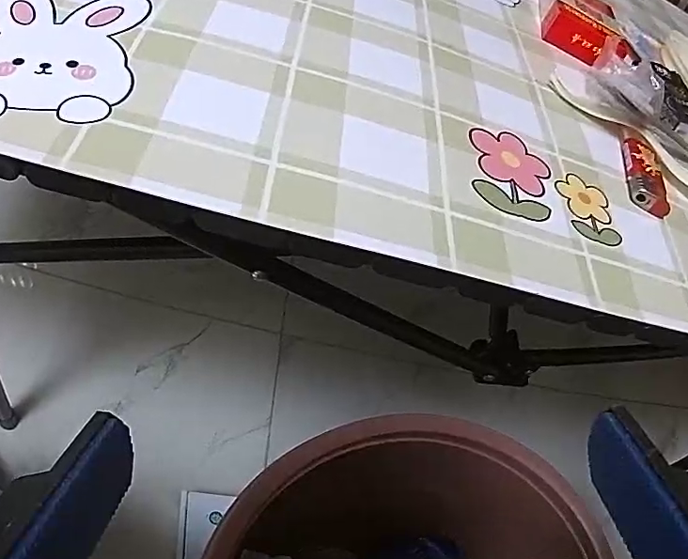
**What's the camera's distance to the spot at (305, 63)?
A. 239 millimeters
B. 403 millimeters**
A

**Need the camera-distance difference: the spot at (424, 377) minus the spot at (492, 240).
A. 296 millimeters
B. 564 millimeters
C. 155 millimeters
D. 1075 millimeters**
B

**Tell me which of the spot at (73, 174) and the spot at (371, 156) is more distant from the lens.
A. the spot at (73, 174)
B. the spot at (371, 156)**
B

